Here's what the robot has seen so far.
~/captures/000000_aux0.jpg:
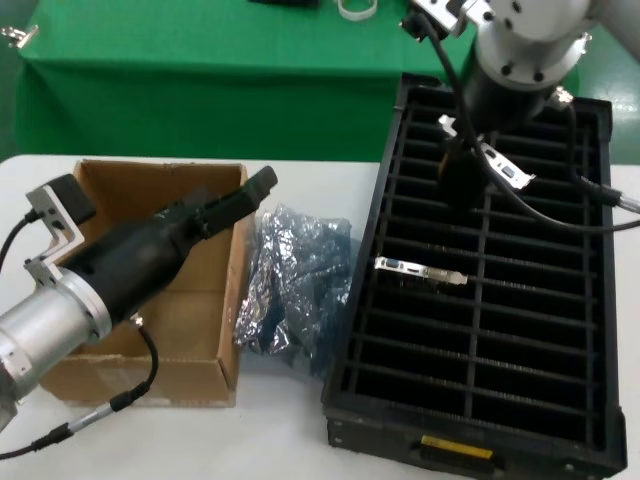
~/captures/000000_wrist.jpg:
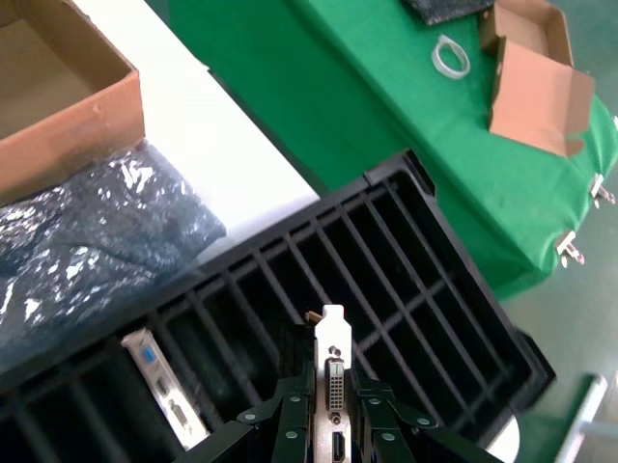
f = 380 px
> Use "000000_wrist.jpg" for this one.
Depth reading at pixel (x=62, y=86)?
approximately 50 cm
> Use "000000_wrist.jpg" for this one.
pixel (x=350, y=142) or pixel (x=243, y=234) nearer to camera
pixel (x=243, y=234)
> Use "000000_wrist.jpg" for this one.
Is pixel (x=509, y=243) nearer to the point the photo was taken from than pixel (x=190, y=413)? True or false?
false
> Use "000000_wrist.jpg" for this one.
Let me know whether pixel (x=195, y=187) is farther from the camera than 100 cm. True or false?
false
